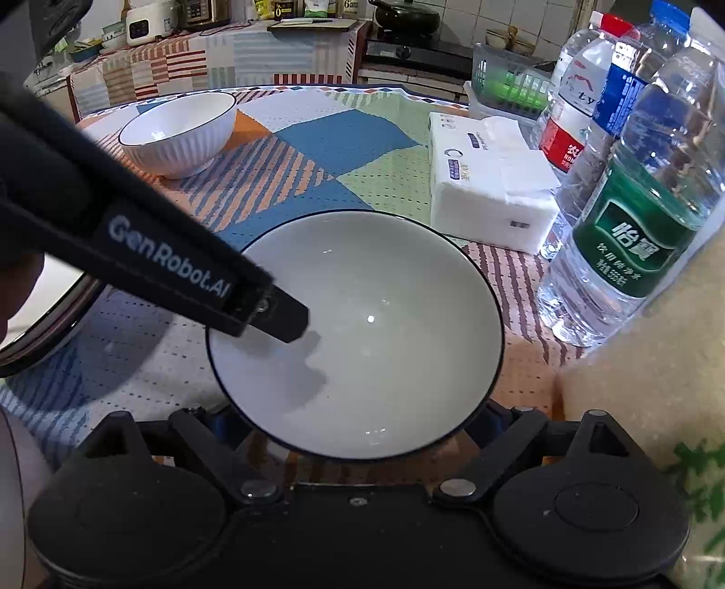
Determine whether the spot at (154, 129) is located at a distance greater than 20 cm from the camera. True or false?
true
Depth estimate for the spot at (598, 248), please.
Maybe 5.5 in.
